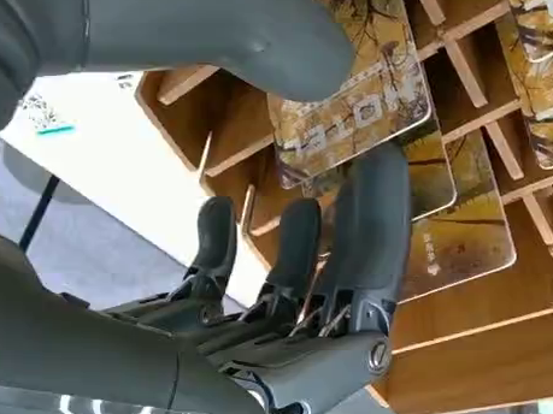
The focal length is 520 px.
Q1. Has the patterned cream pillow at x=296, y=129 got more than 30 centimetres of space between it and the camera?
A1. I can't tell, because I don't see any patterned cream pillow.

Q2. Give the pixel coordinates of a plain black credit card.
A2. This image doesn't seem to have a plain black credit card in it.

Q3. Need depth of point x=23, y=135 from the camera. Answer in centimetres.
A3. 29.6 centimetres

Q4. Where in the image do you see a card, and how far from the camera (in centimetres)?
A4. x=362, y=95, 15.2 centimetres

